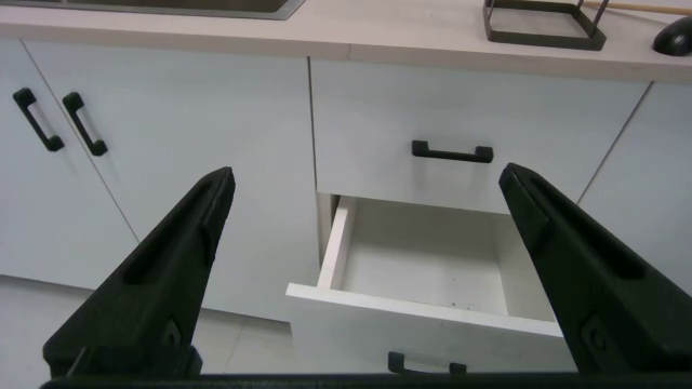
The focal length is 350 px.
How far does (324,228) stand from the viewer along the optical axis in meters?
0.594

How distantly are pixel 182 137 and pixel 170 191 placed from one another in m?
0.126

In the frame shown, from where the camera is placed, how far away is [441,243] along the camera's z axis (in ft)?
2.278

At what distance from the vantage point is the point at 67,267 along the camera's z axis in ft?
2.706

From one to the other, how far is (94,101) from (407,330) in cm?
52.7

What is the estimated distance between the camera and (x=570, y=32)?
41.0cm

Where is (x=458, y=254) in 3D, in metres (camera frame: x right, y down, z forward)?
(0.217, 0.108, 0.675)

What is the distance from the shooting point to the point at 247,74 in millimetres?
433

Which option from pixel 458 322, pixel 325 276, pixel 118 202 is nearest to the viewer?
pixel 458 322

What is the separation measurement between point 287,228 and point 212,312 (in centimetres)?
48.8

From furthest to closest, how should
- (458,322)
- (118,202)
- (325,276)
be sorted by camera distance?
(118,202) → (325,276) → (458,322)

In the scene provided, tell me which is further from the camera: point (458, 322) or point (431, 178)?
point (431, 178)

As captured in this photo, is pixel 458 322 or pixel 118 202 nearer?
pixel 458 322

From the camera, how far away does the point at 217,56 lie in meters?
0.423

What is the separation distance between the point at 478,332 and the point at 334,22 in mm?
405

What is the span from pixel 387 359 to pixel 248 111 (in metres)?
0.380

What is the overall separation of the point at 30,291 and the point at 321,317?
1.043m

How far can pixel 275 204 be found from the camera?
0.575 metres

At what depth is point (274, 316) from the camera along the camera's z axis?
2.669 ft

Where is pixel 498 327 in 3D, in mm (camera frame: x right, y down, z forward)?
(166, 141, 379)

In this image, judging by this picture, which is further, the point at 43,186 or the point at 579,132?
the point at 43,186

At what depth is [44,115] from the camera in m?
0.537

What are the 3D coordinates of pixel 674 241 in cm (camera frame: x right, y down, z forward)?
(47.8, 6.4, 50.9)
